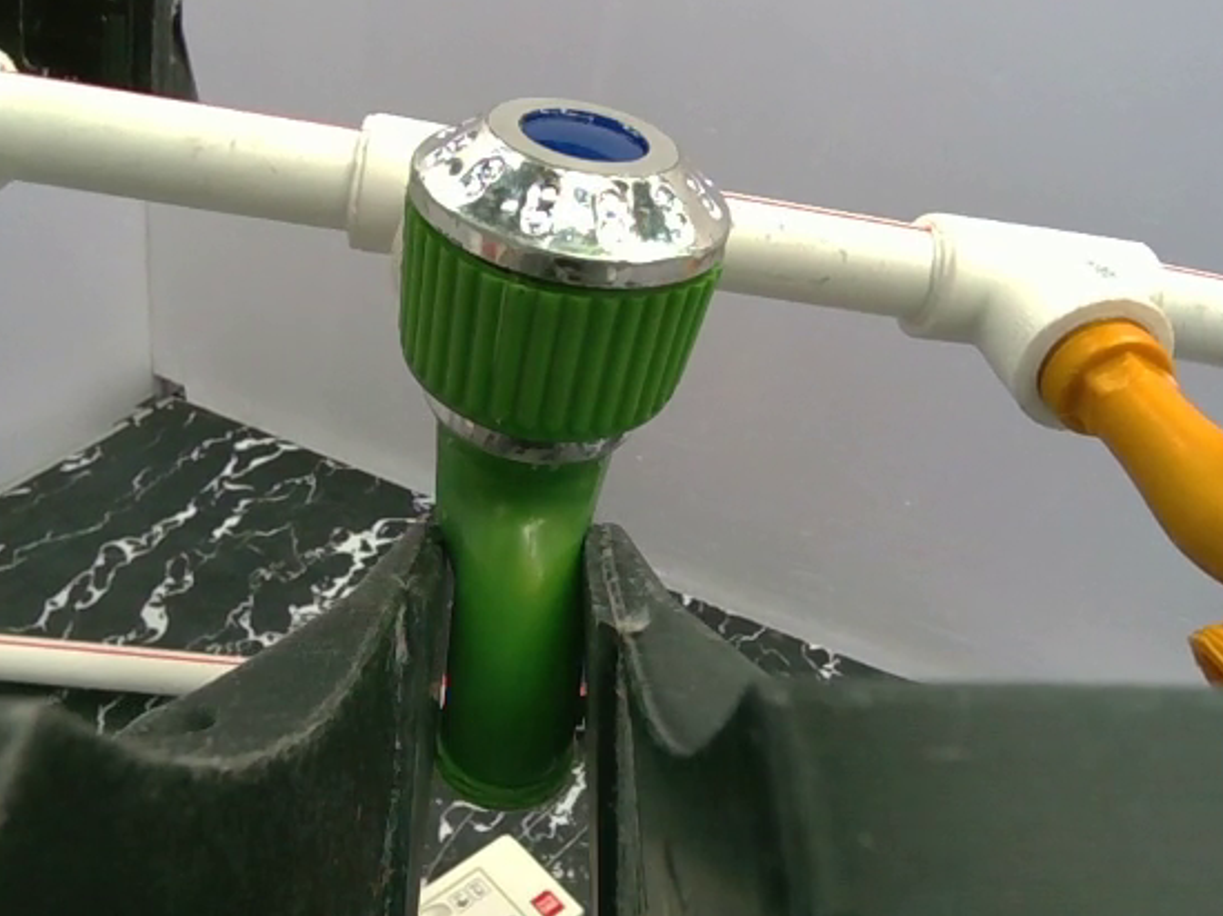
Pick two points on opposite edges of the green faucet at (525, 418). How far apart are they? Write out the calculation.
Real span ≈ 9.2 cm
Edges: (452, 785), (588, 105)
Span in pixels = √((588 − 452)² + (785 − 105)²) = 693 px
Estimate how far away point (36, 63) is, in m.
0.246
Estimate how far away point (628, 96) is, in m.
0.632
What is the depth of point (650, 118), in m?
0.632
